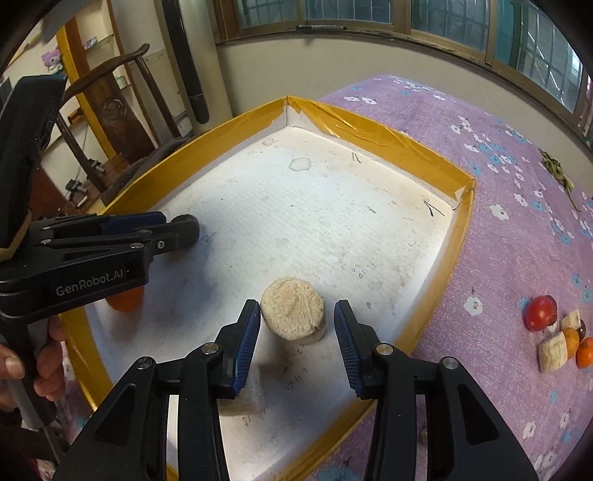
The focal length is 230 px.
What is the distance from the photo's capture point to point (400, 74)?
823 millimetres

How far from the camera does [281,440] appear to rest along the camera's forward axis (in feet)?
0.316

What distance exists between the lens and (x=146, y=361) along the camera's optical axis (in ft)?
0.205

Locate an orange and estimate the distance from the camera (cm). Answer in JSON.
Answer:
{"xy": [126, 300], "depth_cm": 12.6}

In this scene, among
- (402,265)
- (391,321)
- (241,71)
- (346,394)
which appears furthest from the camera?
(241,71)

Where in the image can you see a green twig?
(556,170)

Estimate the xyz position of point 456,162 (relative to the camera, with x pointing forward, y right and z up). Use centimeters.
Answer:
(22.1, 20.6, 10.8)

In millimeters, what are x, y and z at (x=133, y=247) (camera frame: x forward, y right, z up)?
(86, -74, 0)

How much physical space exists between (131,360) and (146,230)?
0.323 ft

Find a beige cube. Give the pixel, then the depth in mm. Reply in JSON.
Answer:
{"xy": [248, 396], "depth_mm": 90}

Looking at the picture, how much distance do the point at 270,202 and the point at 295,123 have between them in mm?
131

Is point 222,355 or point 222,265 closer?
point 222,355

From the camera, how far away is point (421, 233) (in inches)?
6.57

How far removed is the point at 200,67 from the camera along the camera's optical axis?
1.141m

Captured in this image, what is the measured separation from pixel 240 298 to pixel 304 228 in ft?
0.230

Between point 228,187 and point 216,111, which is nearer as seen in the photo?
point 228,187

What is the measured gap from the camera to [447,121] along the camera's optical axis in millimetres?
279

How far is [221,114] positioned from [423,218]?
1.854 metres

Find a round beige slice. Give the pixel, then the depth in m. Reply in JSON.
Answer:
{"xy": [293, 315], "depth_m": 0.113}

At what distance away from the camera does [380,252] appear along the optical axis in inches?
6.31

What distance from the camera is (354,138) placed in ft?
0.710
